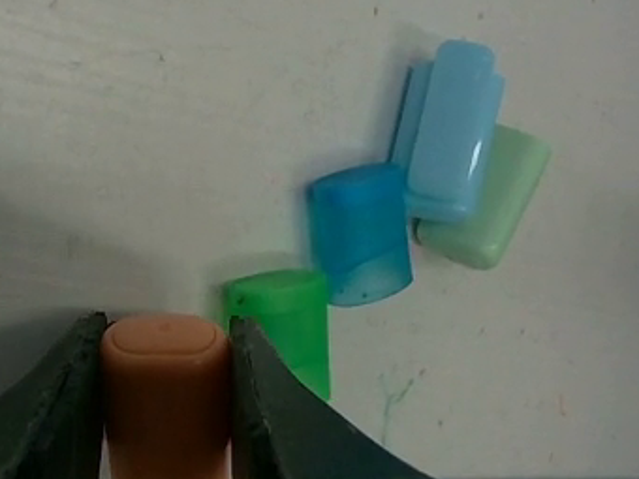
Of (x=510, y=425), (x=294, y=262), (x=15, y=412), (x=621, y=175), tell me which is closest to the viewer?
(x=15, y=412)

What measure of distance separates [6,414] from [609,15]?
25.1cm

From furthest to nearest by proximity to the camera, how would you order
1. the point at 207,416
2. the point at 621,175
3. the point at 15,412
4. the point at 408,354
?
1. the point at 621,175
2. the point at 408,354
3. the point at 207,416
4. the point at 15,412

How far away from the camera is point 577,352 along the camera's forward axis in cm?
28.7

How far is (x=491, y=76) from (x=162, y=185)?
91mm

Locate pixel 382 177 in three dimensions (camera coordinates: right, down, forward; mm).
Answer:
(15, -15, 182)

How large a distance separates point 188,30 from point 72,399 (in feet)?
0.285

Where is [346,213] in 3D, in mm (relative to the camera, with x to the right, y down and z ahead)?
(6, -6, 177)

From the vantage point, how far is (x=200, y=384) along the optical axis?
123mm

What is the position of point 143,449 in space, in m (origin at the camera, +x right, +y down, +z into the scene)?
(-0.031, 0.037, 0.126)

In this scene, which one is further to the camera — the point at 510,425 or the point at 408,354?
the point at 510,425

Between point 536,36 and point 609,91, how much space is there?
52mm

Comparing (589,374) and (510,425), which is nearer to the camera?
(510,425)

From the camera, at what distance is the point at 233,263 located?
0.557 feet

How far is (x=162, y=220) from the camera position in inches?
6.10

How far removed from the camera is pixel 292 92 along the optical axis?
17.5 cm

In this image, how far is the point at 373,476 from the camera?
0.075 metres

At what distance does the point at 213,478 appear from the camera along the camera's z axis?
5.18 inches

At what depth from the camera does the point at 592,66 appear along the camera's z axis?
26.6 centimetres

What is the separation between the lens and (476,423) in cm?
24.9

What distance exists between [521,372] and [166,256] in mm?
152

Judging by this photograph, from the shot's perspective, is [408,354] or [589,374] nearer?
[408,354]

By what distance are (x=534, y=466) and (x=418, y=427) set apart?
7.3 cm
